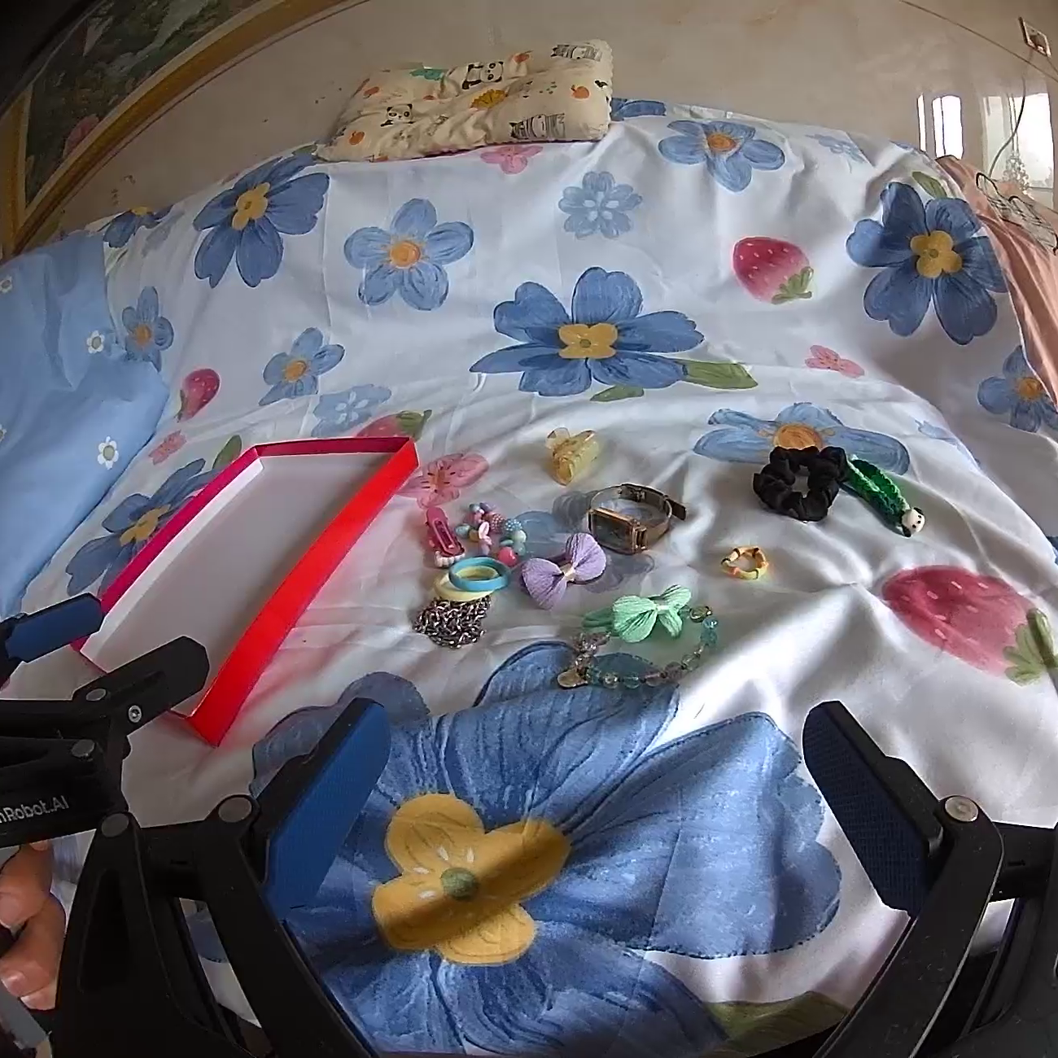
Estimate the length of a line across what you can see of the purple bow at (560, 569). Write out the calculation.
True size ~ 4.9 cm
Endpoints: (526, 591), (600, 546)
Apparent size = sqrt((600 - 526)**2 + (591 - 546)**2) = 87 px
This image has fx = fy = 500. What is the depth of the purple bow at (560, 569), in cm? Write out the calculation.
Depth = focal length * true size / apparent size = 500 * 4.9 / 87 = 28.2 cm
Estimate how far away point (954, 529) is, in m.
0.281
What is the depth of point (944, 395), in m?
0.505
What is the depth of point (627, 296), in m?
0.609
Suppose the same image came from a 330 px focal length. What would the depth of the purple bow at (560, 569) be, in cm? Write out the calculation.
Depth = focal length * true size / apparent size = 330 * 4.9 / 87 = 18.6 cm
